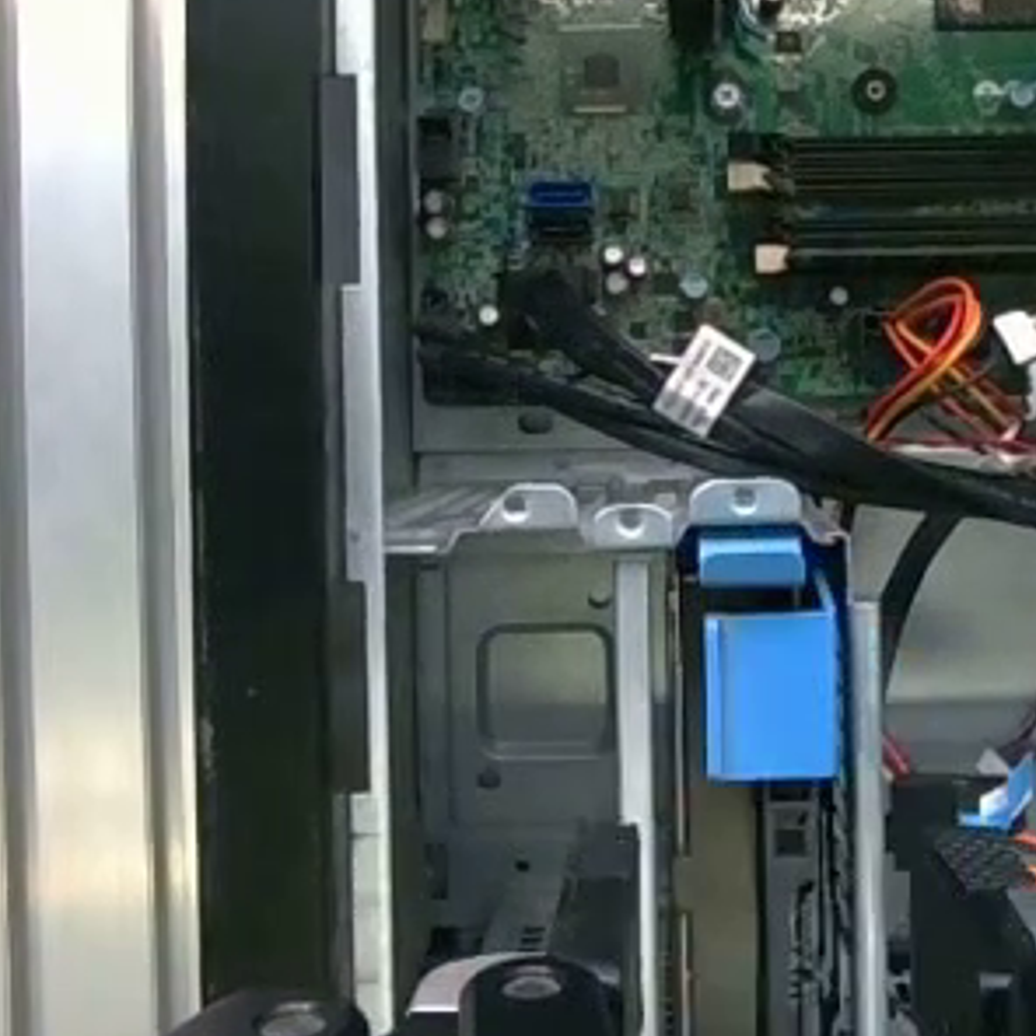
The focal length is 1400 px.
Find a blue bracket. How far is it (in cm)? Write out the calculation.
Pixel: (775, 656)
Edge pixels: (764, 534), (777, 779)
Size in pixels = sqrt((777 - 764)**2 + (779 - 534)**2) = 245 px
Actual size ~ 3.9 cm
Distance = focal length * actual size / size in pixels = 1400 * 3.9 / 245 = 22.3 cm
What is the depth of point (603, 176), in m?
0.361
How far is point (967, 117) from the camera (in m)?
0.364
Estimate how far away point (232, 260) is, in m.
0.203
